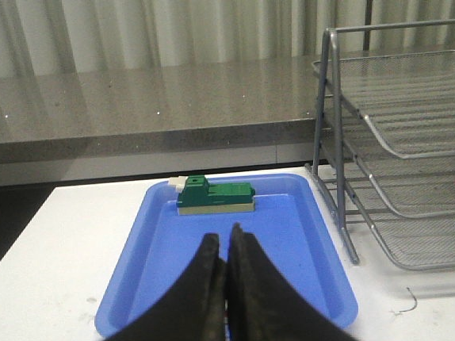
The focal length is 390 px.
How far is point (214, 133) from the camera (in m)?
0.706
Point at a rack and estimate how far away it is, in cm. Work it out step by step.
Location: (403, 118)
Opposite edges: (397, 23), (397, 265)
Size in the image = 265 - 23 = 242 px
True size ≈ 29.5 cm
Depth = focal length × true size / size in the image = 390 × 29.5 / 242 = 47.5 cm
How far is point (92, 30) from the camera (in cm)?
120.5
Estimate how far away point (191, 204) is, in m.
0.596
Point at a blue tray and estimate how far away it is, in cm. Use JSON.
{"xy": [287, 224], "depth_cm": 56.2}
